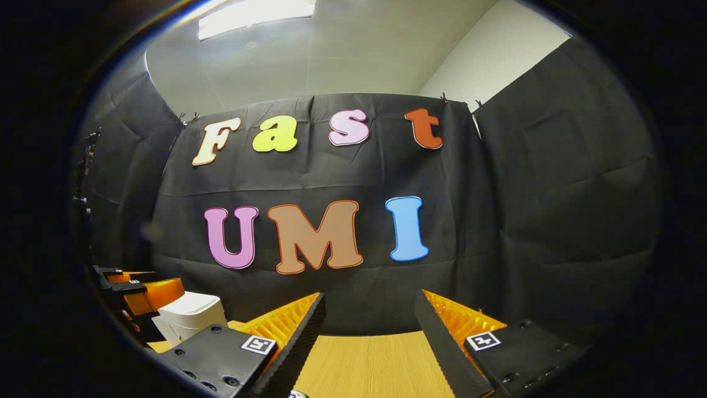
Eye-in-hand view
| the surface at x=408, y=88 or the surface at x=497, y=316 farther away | the surface at x=408, y=88 |
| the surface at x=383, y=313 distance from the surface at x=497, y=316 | 62.5 cm |
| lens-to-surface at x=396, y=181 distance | 86.4 cm |
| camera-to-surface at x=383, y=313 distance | 71.5 cm |
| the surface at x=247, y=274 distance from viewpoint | 74.9 cm |
